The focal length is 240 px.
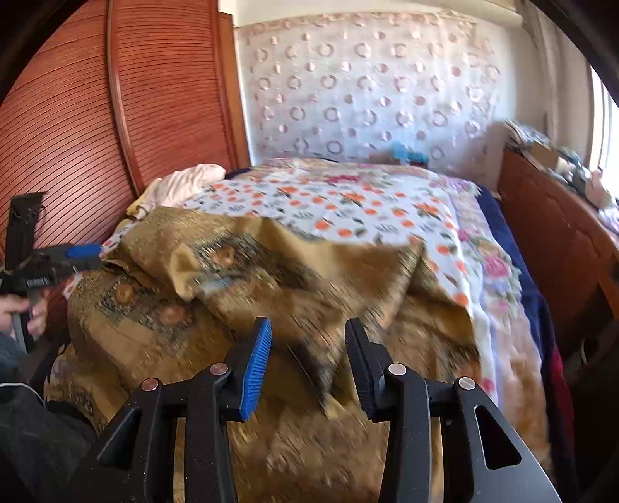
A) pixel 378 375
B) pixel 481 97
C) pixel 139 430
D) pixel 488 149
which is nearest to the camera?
pixel 139 430

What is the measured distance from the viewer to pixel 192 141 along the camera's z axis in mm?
951

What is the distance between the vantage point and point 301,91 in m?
1.618

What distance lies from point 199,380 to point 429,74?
6.722 feet

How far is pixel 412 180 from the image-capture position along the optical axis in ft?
3.365

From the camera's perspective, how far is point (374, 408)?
0.201 ft

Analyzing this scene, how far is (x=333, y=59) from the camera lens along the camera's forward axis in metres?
1.364

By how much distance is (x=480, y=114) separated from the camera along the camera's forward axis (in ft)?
3.905

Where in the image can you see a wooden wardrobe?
(116, 116)

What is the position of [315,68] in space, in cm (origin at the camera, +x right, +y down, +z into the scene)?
(5.9, -155.8, 145.6)

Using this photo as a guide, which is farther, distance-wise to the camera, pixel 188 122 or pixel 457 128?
pixel 457 128

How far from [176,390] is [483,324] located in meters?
0.538

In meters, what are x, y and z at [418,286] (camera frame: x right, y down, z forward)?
(0.106, 0.022, 0.216)

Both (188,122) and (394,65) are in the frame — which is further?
(394,65)

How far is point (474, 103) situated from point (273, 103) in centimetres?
166.2

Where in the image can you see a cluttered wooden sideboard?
(561,232)

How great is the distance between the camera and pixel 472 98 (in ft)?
3.767

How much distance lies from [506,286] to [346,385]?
59.7 centimetres

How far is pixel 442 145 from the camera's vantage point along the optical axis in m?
1.485
